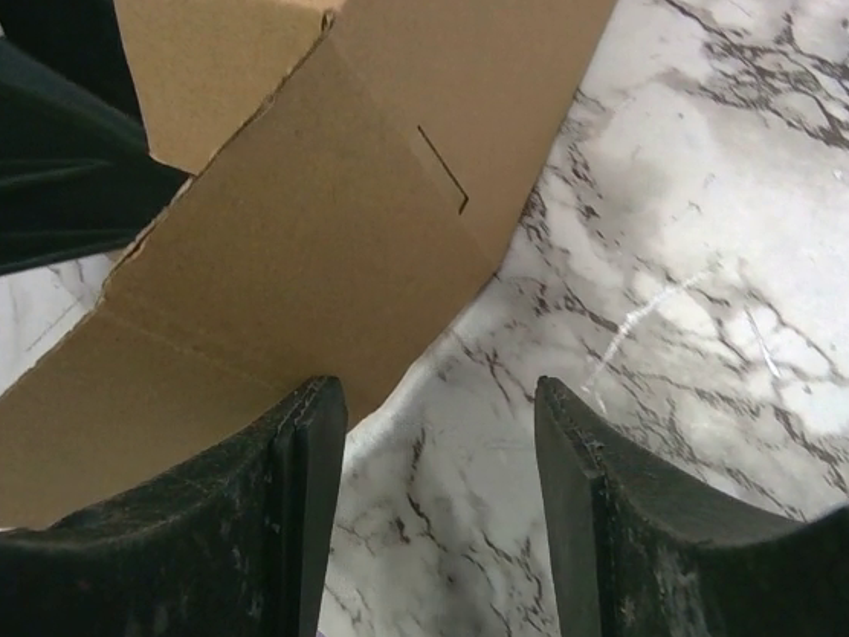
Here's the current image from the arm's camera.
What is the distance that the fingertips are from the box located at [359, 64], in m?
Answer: around 0.07 m
